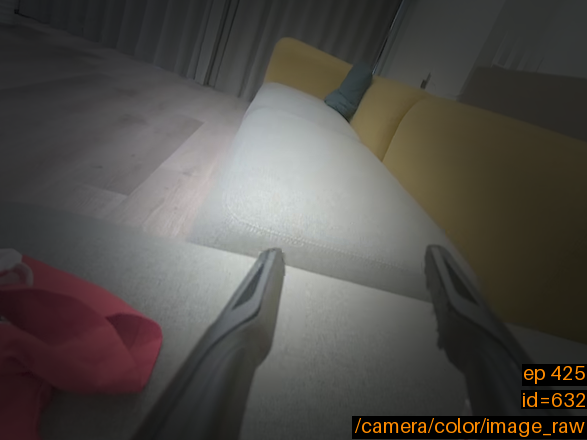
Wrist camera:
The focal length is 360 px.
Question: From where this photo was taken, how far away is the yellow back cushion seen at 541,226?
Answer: 62.7 cm

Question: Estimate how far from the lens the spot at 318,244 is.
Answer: 58.9 cm

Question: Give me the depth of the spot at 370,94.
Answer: 212.9 cm

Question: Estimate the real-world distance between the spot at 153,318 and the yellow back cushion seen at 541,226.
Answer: 68.1 cm

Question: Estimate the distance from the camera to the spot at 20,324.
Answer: 22.1 cm

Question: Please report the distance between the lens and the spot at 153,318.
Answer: 28.4 cm

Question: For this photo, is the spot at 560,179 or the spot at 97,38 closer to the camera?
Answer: The spot at 560,179

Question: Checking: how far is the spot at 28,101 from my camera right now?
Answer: 162.6 cm

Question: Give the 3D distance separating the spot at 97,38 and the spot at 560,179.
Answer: 383.1 cm

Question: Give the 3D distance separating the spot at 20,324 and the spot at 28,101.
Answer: 177.2 cm

